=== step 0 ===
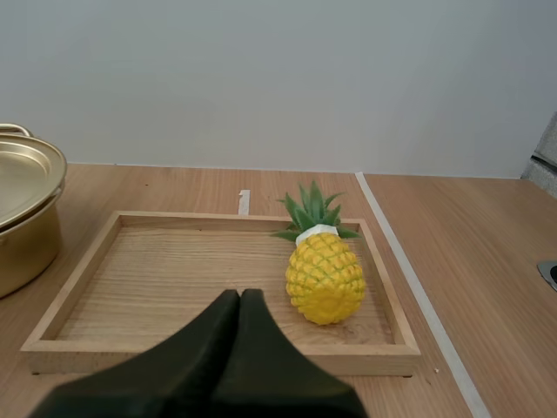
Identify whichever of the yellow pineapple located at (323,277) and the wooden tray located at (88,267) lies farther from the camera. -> the wooden tray
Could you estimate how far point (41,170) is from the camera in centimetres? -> 30.3cm
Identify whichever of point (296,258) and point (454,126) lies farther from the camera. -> point (454,126)
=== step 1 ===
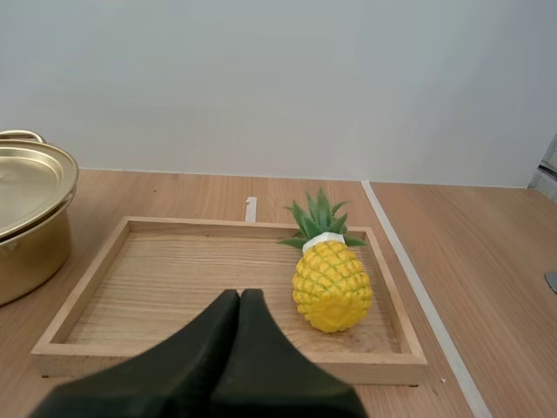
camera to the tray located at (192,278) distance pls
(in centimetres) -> 30.3cm
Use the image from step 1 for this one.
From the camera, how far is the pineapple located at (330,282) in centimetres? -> 23.9cm
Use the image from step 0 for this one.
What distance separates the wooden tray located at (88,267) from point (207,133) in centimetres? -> 24.3cm
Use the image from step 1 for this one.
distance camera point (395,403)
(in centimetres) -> 22.5cm
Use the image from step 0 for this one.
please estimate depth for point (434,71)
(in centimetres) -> 42.4cm
